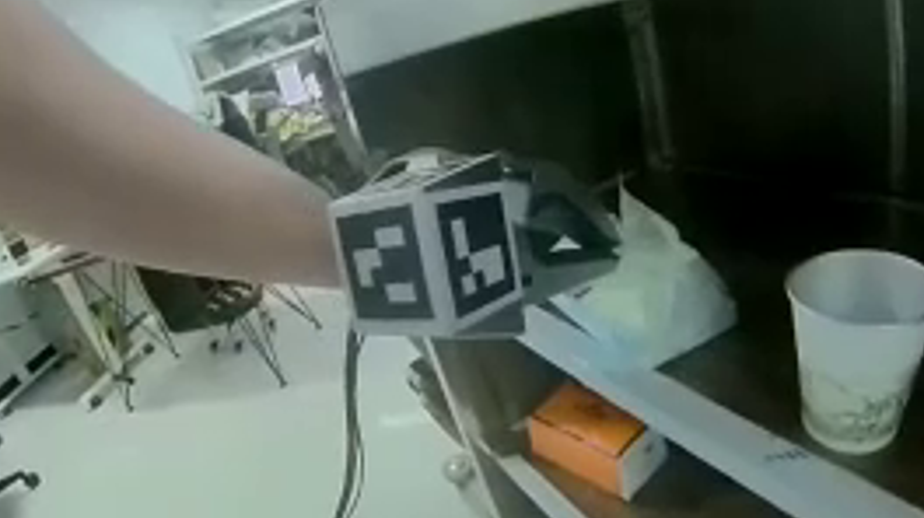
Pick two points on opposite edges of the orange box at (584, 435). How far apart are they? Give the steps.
True span ~ 15.6 cm
Edges: (537, 412), (653, 470)
Span in the image = sqrt((653 - 537)**2 + (470 - 412)**2) = 130 px
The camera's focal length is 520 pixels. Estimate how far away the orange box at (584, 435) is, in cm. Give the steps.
Distance = focal length * true span / span in the image = 520 * 15.6 / 130 = 62.4 cm
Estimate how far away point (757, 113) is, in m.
0.582
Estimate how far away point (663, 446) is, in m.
0.586
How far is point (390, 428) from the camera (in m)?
1.725
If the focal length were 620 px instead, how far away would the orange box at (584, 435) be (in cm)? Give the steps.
Distance = focal length * true span / span in the image = 620 * 15.6 / 130 = 74.4 cm
